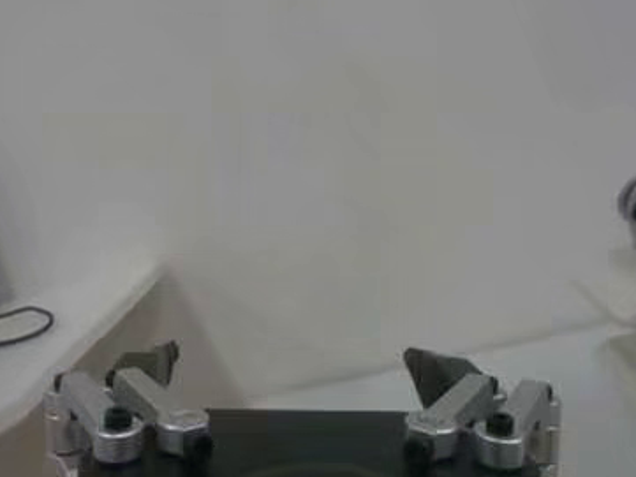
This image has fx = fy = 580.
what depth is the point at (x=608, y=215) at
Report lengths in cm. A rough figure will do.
roughly 66 centimetres
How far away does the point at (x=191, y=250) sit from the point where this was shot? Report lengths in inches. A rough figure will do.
roughly 28 inches
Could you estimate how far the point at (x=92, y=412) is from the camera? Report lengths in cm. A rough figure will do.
roughly 16 centimetres
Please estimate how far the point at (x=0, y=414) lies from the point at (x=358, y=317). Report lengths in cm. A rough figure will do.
roughly 42 centimetres
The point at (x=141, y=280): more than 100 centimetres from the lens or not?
no
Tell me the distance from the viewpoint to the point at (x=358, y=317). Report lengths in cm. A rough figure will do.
roughly 71 centimetres
